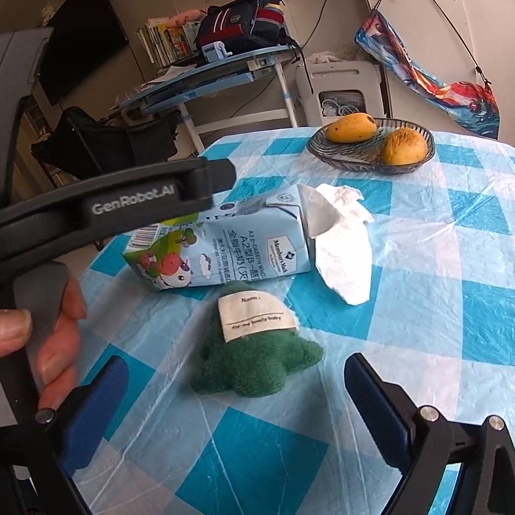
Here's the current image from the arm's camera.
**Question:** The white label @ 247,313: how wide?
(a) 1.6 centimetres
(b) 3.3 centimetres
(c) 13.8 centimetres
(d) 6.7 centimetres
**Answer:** b

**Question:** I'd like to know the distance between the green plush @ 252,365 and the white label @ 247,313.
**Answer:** 2.8 centimetres

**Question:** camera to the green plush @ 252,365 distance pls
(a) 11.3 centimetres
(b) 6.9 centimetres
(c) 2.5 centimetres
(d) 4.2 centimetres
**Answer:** a

